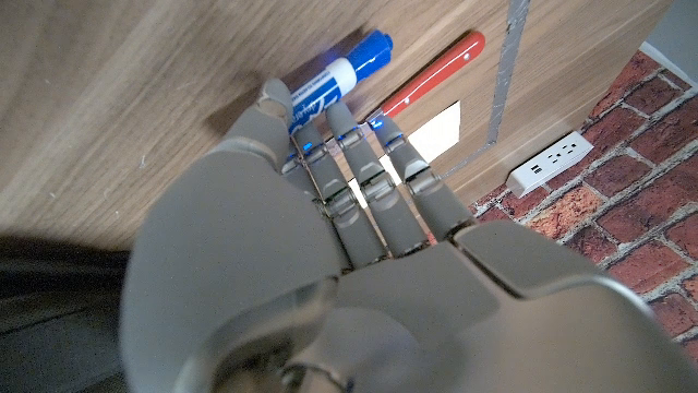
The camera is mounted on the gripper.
How far is the blue marker @ [339, 74] from the point at [361, 15], in cm? Roughly is fine.
about 4 cm
Depth reading at the point at [140, 103], in cm? Roughly is fine.
about 12 cm
What's the spatial distance between the point at [71, 126] and the point at [80, 21], in cm? Roughly is fine.
about 5 cm
From the camera, how far is the blue marker @ [339, 74], in cm? Roughly is fine.
about 13 cm
Estimate depth: the point at [485, 69]. I need it in cm. Roughly is fine.
about 22 cm
Which is closer to the camera if you compare the point at [71, 126] and the point at [80, 21]?
the point at [80, 21]
Give me the range from the camera to the point at [139, 137]. I need it in cm. Roughly is fine.
about 14 cm
Camera-to-point at [613, 78] range, in cm? Roughly is fine.
about 38 cm
